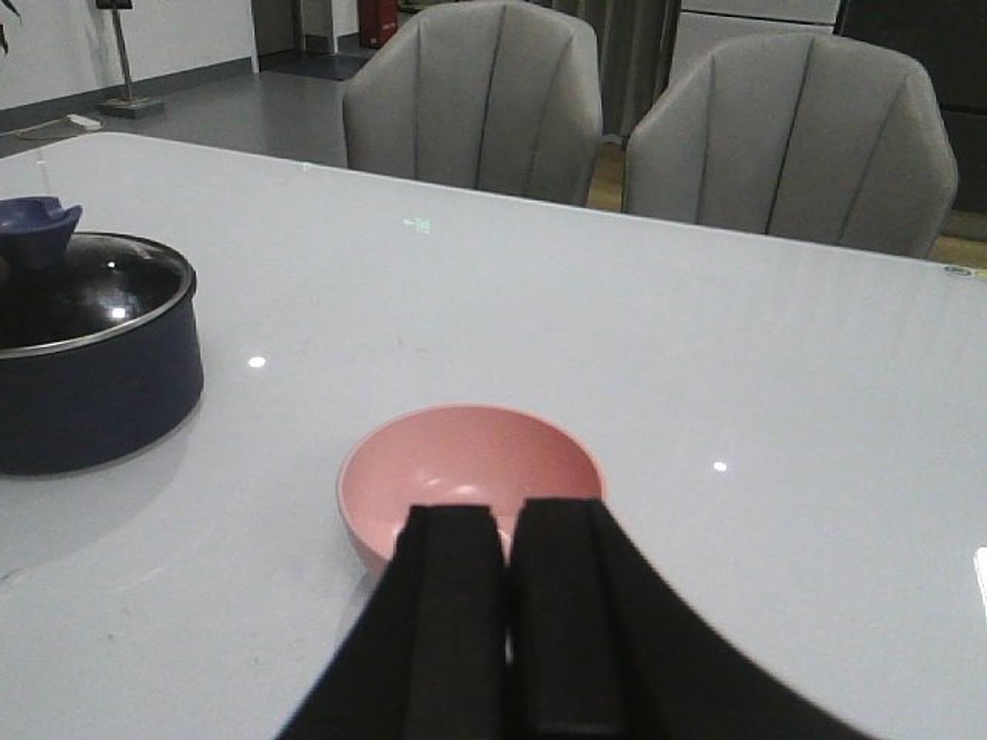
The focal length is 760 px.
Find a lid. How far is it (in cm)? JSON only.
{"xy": [114, 281], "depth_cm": 48.8}
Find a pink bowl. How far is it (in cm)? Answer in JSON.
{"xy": [488, 455], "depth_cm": 44.0}
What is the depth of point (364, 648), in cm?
8.0
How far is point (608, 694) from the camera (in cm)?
7.8
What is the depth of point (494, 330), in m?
0.644
